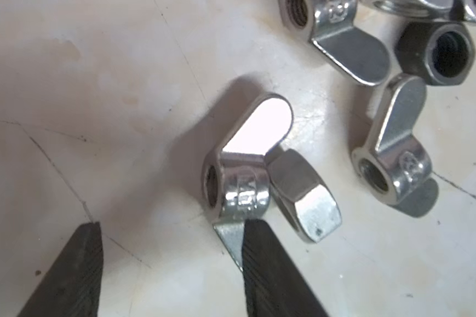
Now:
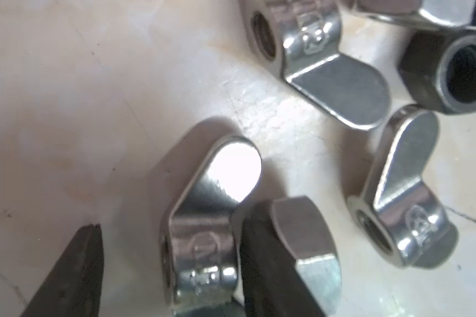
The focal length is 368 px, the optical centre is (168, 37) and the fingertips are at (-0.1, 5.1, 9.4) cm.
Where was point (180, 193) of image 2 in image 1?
[225, 135]
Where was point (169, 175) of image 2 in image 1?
[213, 119]
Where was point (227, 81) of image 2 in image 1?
[262, 46]
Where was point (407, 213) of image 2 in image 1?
[401, 157]
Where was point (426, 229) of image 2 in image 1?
[416, 171]
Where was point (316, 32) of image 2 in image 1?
[338, 6]
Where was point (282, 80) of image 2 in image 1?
[309, 44]
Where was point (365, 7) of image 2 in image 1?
out of view
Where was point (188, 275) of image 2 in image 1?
[231, 196]
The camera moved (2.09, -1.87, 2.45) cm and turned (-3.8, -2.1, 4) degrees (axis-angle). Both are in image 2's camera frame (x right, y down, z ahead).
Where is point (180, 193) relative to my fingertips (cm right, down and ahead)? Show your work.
Same point in image 1: (225, 135)
Lens distortion: small
Without the rotation = (225, 135) rotated by (3.8, 2.1, -4) degrees = (244, 105)
Disparity in y = 105 − 193 = -88 px
Pixels from centre = 105 − 37 = 68 px
Depth = (focal length × move down − pixels from centre × move ahead) / disparity = (368 × (-1.87) − 68 × 2.45) / (-88) = (-688.16 − 166.6) / (-88) = -854.76 / (-88) = 9.7 cm
Right of the camera ≈ 0.3 cm
Down from the camera ≈ 3.9 cm
From the fingertips = (right, down, depth) − fingertips = (0.3, 3.9, 9.7) − (-0.1, 5.1, 9.4) = (0.4, -1.2, 0.3) cm
Between the fingers? maybe
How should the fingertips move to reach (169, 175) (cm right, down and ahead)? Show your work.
Same point in image 1: (213, 119)
Lens distortion: small
Without the rotation = (213, 119) rotated by (3.8, 2.1, -4) degrees = (231, 90)
Disparity in y = 90 − 175 = -85 px
Pixels from centre = 90 − 37 = 53 px
Depth = (focal length × move down − pixels from centre × move ahead) / disparity = (368 × (-1.87) − 53 × 2.45) / (-85) = (-688.16 − 129.85) / (-85) = -818.01 / (-85) = 9.6 cm
Right of the camera ≈ 0.0 cm
Down from the camera ≈ 3.4 cm
From the fingertips = (right, down, depth) − fingertips = (0.0, 3.4, 9.6) − (-0.1, 5.1, 9.4) = (0.1, -1.7, 0.2) cm
Between the fingers? maybe
